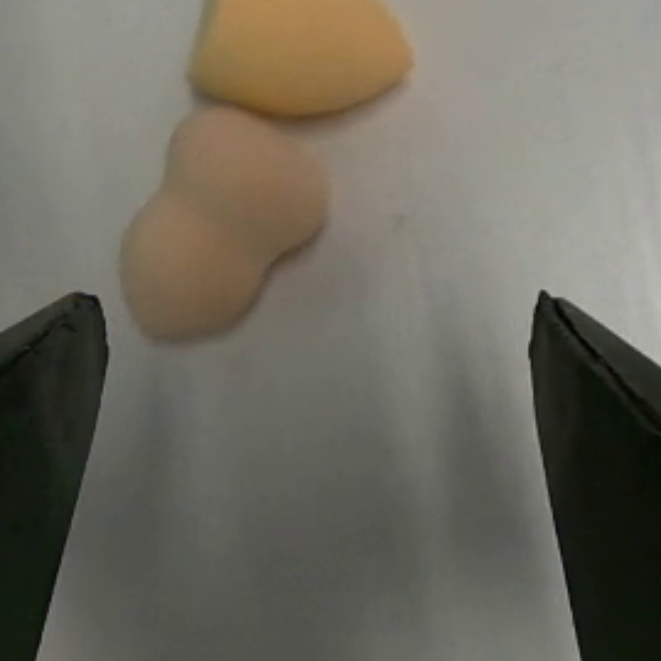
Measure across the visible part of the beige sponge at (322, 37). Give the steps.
Physical span ≈ 5.0 cm
Opposite edges: (204, 7), (411, 60)
Apparent span = sqrt((411 - 204)^2 + (60 - 7)^2) = 214 px
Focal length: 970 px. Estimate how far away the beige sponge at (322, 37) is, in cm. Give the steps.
Distance from the camera = focal length * physical span / apparent span = 970 * 5.0 / 214 = 22.7 cm
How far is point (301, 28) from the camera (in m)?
0.217
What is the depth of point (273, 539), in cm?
22.8
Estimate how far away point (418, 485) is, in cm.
22.4
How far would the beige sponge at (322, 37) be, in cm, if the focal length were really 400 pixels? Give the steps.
Distance from the camera = focal length * physical span / apparent span = 400 * 5.0 / 214 = 9.3 cm
